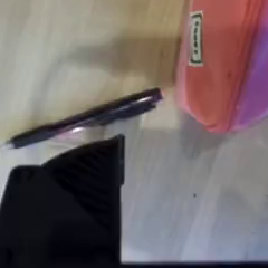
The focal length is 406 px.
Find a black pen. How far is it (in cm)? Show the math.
Pixel: (85, 122)
Opposite edges: (7, 145), (161, 96)
Span in the image = √((161 - 7)² + (145 - 96)²) = 162 px
Actual span ≈ 13.4 cm
Distance = focal length · actual span / span in the image = 406 · 13.4 / 162 = 33.6 cm
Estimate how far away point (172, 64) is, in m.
0.325
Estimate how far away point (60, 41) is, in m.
0.335
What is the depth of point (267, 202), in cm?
32.2
